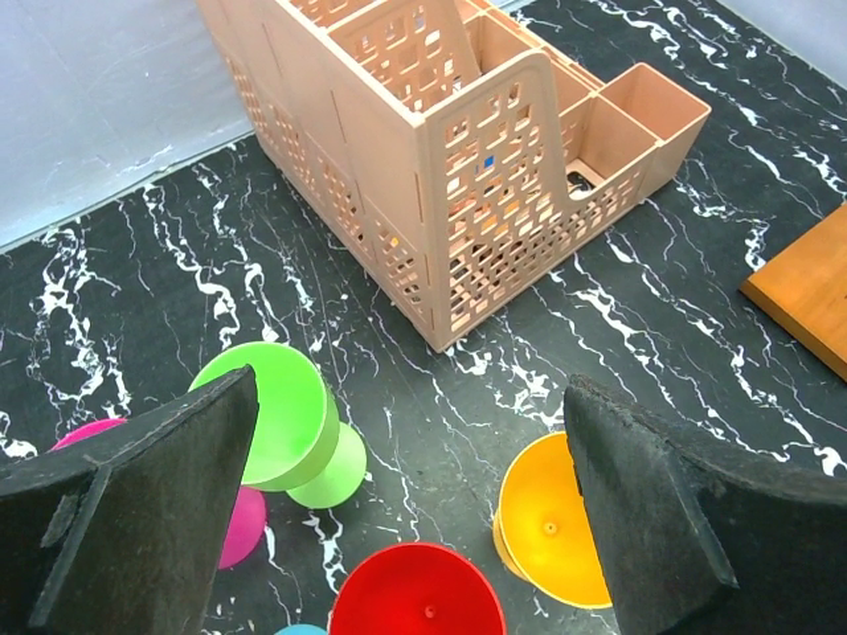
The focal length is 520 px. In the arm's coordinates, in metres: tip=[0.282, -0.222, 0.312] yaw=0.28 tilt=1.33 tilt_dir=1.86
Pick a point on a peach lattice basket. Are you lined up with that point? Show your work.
Peach lattice basket: pixel (463, 155)
Going straight down, the gripper lands at: (431, 510)
Gap right in the picture ≈ 0.025 m
Gap up in the picture ≈ 0.154 m
Picture right, in the arm's axes = (cos(yaw), sin(yaw)) = (cos(0.28), sin(0.28)) = (0.961, 0.276)
Picture up, in the arm's axes = (-sin(yaw), cos(yaw)) = (-0.276, 0.961)
Move = gap right · picture right + gap up · picture up = 0.025 · (0.961, 0.276) + 0.154 · (-0.276, 0.961) = (-0.018, 0.155) m
Target = tip + move = (0.282, -0.222) + (-0.018, 0.155) = (0.264, -0.067) m
Length of the move = √((-0.018)² + 0.155²) = 0.156 m
Lined up (within 0.02 m)? 0.156 ≥ 0.02, so no
